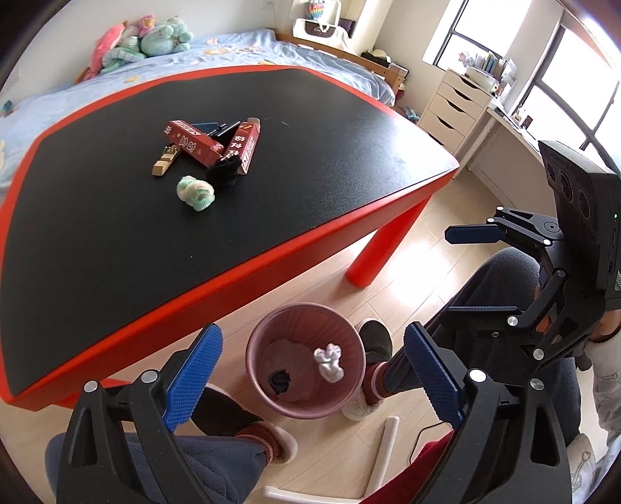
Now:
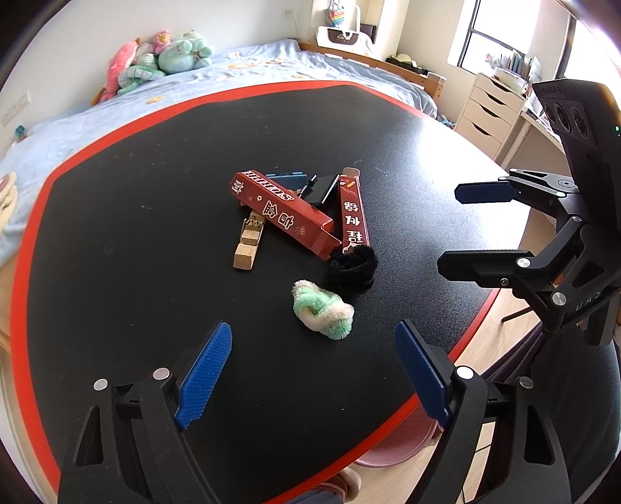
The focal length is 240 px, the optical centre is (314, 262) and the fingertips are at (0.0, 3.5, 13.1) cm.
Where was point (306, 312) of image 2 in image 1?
[180, 190]
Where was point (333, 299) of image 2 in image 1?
[199, 181]
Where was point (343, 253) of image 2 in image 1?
[220, 160]
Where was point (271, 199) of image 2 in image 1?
[185, 134]
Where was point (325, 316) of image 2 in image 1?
[189, 189]
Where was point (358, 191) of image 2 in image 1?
[252, 131]
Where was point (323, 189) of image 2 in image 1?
[224, 129]
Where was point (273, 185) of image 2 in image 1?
[190, 127]
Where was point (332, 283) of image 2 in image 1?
[207, 178]
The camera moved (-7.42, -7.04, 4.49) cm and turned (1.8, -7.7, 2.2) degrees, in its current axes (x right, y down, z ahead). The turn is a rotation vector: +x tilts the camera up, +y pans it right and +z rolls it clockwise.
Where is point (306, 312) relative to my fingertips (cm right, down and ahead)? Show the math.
In image 1: (180, 190)
Lens distortion: too large to triangulate
Estimated depth ≈ 11.9 cm
Right of the camera = (x - centre x) × depth / focal length = (306 - 314) × 11.9 / 240 = -0.4 cm
Down from the camera = (y - centre y) × depth / focal length = (312 - 262) × 11.9 / 240 = 2.5 cm
From the fingertips = (right, down, depth) - fingertips = (-0.4, 2.5, 11.9) - (0.0, 3.5, 13.1) = (-0.4, -1.0, -1.2) cm
Between the fingers? maybe
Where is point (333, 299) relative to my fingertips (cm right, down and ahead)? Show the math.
In image 1: (199, 181)
Lens distortion: too large to triangulate
Estimated depth ≈ 12.0 cm
Right of the camera = (x - centre x) × depth / focal length = (333 - 314) × 12.0 / 240 = 0.9 cm
Down from the camera = (y - centre y) × depth / focal length = (299 - 262) × 12.0 / 240 = 1.9 cm
From the fingertips = (right, down, depth) - fingertips = (0.9, 1.9, 12.0) - (0.0, 3.5, 13.1) = (0.9, -1.6, -1.1) cm
Between the fingers? no
